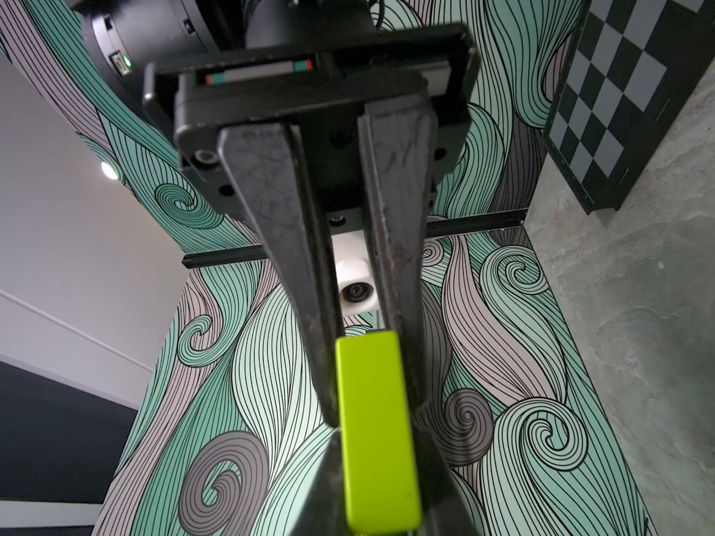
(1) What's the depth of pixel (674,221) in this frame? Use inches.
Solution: 12.5 inches
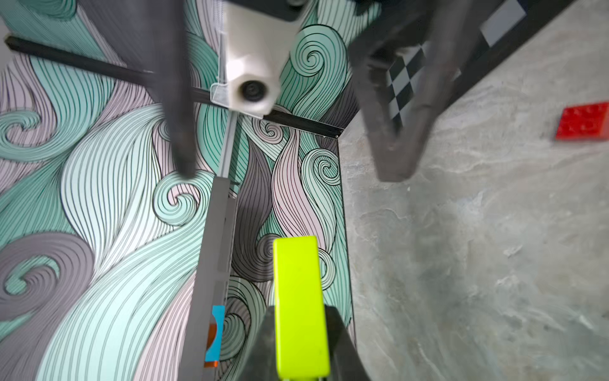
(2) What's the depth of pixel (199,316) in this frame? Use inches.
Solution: 14.2 inches
